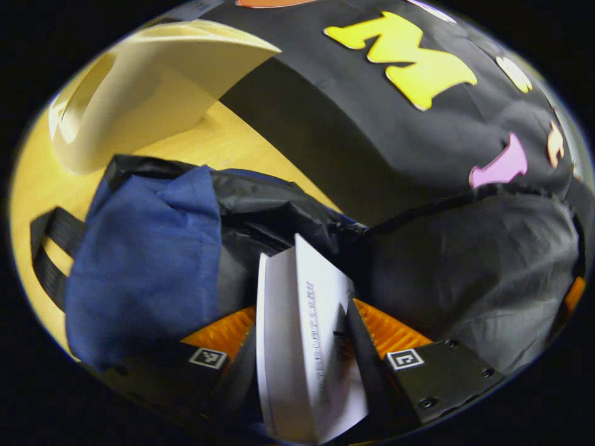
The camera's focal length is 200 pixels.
The surface at (250, 355) lies at roughly 75 millimetres from the camera.
Taking the surface at (315, 304) as the reference, the surface at (364, 141) is farther away by 277 millimetres.
Comparing the surface at (333, 344) and the surface at (436, 140), the smaller distance from the camera belongs to the surface at (333, 344).
